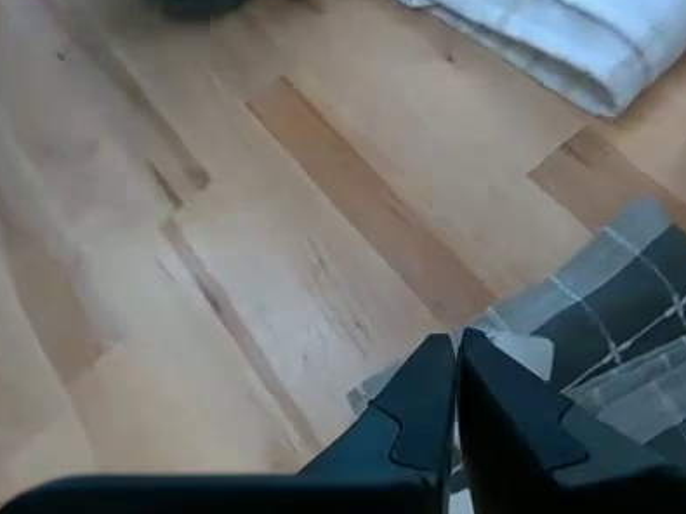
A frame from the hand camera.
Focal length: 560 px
**What's the z-distance of the grey plaid cloth at 683,349 from the camera? Reply in plain English.**
The grey plaid cloth at 683,349 lies at roughly 22.5 centimeters from the camera.

**What's the z-distance of the surface at 360,167 from the camera? Reply in plain English.**
The surface at 360,167 lies at roughly 32.3 centimeters from the camera.

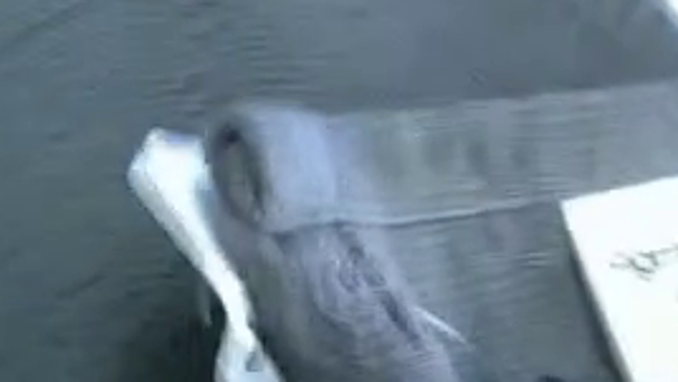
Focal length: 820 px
**What's the z-distance of the surface at 49,31 from the camera? Reply in plain English.**
The surface at 49,31 lies at roughly 14.2 centimeters from the camera.

**What's the z-distance of the surface at 234,251 from the camera? Reply in plain English.**
The surface at 234,251 lies at roughly 9.5 centimeters from the camera.

